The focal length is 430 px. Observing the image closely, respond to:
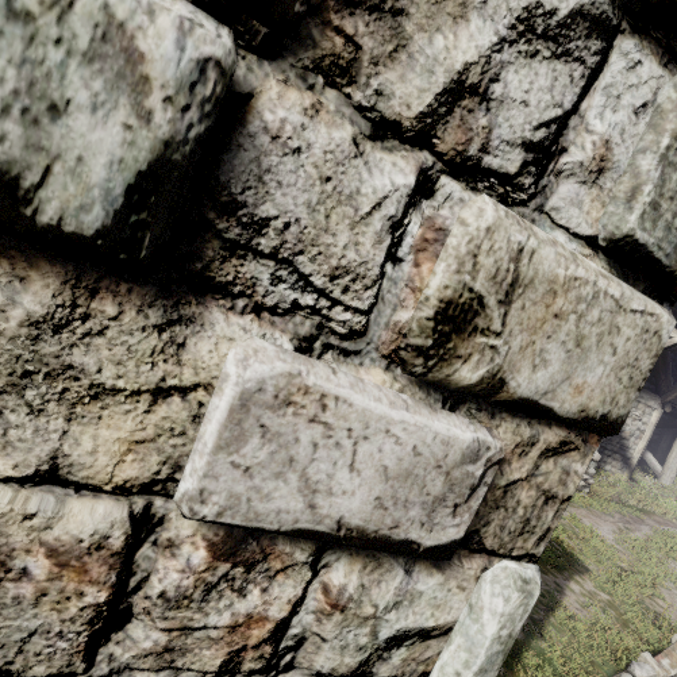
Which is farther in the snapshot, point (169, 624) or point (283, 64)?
point (169, 624)

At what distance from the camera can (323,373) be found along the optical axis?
1.26m

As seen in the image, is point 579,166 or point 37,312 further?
point 579,166

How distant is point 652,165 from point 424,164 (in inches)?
32.1

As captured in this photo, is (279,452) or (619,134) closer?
(279,452)

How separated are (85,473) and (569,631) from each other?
6.51m

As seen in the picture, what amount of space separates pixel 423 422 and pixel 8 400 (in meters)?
1.13

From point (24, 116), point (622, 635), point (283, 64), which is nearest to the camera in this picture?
point (24, 116)

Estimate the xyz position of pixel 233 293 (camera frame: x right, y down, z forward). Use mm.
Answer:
(-279, -117, 1136)

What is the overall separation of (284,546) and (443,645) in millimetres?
968

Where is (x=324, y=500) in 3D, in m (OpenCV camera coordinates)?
(-0.04, 0.50, 1.33)

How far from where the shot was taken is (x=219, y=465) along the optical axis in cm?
118

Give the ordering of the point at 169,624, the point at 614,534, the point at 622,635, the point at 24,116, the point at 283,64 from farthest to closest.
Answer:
1. the point at 614,534
2. the point at 622,635
3. the point at 169,624
4. the point at 283,64
5. the point at 24,116

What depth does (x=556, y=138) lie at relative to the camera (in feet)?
4.44

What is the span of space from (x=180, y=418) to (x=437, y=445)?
810 millimetres

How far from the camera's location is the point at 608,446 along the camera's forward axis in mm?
14273

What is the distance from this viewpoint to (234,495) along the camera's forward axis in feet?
3.99

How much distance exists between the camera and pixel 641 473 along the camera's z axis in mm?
16310

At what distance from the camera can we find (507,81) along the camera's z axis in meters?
1.25

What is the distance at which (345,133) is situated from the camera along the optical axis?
1.13 meters

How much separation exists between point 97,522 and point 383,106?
1.36m

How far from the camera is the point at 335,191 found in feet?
3.80

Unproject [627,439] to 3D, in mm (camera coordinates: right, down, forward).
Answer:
(9525, 3357, 14396)
